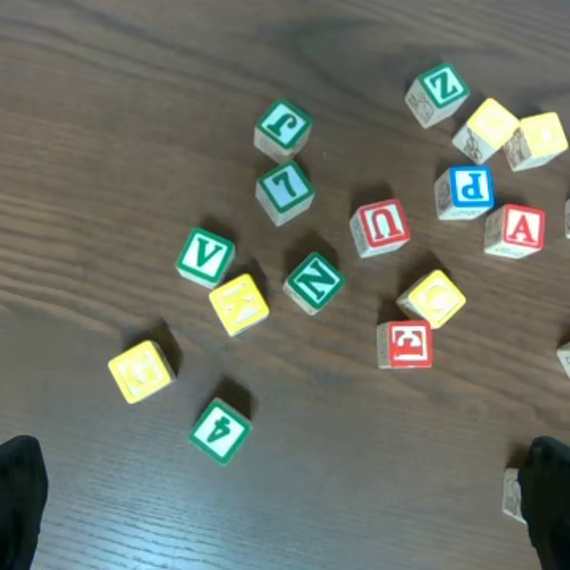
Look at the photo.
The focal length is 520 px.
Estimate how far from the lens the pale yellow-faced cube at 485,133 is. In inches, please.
The depth is 14.4 in.
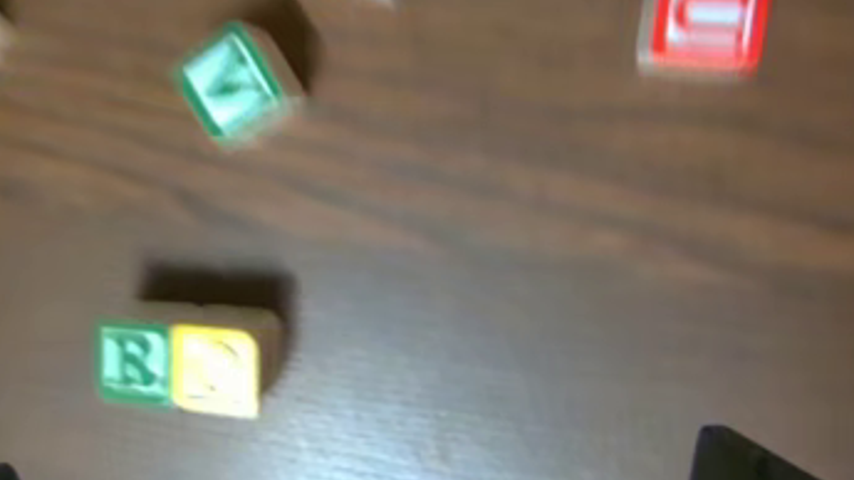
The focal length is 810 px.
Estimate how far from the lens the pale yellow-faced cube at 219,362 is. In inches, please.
The depth is 11.0 in.
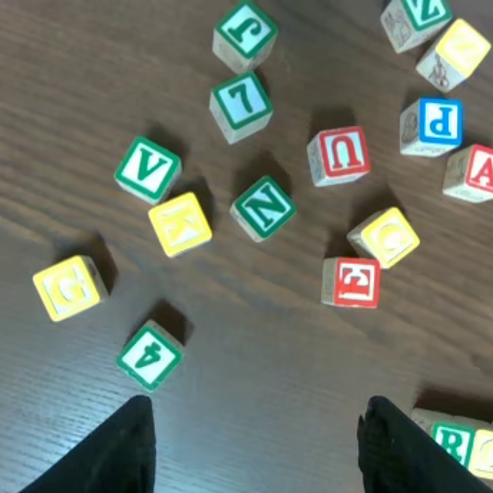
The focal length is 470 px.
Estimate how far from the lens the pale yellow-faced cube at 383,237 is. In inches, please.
The depth is 11.6 in.
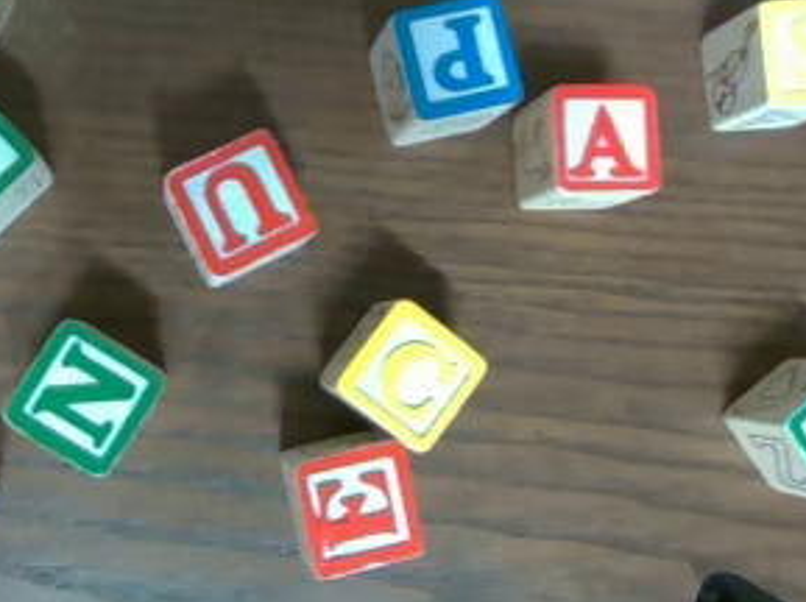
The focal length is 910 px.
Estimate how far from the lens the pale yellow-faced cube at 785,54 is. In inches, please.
The depth is 9.8 in.
